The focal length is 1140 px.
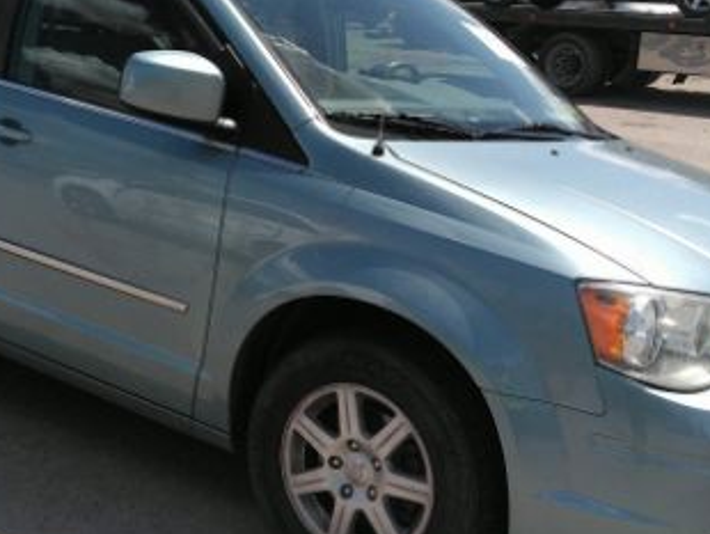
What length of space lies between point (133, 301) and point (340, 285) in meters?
0.76

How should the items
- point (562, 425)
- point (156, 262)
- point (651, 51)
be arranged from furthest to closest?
1. point (651, 51)
2. point (156, 262)
3. point (562, 425)

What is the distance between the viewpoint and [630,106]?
15596 millimetres

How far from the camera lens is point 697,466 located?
2651 mm

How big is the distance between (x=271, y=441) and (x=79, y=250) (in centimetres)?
87

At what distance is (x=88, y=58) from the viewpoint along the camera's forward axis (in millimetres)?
3572

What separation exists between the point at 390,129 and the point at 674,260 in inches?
35.0

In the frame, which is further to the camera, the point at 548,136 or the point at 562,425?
the point at 548,136

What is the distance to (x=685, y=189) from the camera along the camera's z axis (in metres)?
3.45

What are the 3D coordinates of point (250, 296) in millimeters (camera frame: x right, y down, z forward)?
(-287, 81, 3124)

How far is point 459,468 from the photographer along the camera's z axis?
284 cm

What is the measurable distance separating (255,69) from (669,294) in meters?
1.31

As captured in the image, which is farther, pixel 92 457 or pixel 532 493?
pixel 92 457

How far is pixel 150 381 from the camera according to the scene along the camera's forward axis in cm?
343

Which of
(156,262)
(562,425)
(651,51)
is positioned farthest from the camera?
(651,51)

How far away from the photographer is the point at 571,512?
9.01ft

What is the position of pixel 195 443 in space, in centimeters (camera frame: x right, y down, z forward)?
(-57, 63, 408)

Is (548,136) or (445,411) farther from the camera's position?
(548,136)

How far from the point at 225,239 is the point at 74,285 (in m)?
0.64

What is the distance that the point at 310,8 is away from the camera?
12.0ft

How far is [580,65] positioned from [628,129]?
338cm

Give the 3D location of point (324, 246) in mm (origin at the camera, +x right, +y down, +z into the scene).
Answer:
(-82, -55, 2993)

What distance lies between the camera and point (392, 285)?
9.42 ft
